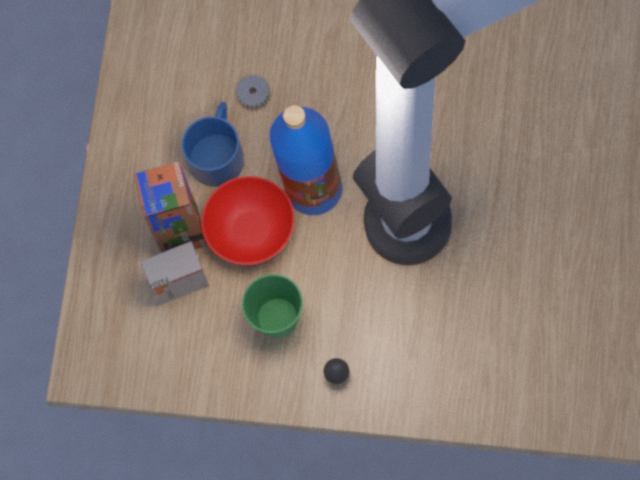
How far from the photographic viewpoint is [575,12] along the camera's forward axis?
12.685 ft

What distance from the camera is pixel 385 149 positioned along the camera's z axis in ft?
11.22

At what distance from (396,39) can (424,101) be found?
0.642 ft

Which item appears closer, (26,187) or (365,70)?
(365,70)

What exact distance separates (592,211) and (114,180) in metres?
0.74

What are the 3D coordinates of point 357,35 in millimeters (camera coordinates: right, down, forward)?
(59, -320, 3887)

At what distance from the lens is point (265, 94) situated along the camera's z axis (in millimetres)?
3845

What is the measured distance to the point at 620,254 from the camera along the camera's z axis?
3736 mm

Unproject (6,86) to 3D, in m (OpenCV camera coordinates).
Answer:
(-0.610, -0.299, 4.828)

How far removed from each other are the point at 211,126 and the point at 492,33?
46.3cm

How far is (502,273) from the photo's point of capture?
374.3 centimetres

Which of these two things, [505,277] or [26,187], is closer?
[505,277]

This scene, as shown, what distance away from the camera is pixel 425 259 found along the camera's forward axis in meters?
3.75

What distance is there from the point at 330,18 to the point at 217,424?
986 millimetres

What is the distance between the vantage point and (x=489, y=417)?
144.66 inches

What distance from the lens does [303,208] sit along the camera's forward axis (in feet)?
12.38

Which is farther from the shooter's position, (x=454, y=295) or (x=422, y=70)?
(x=454, y=295)
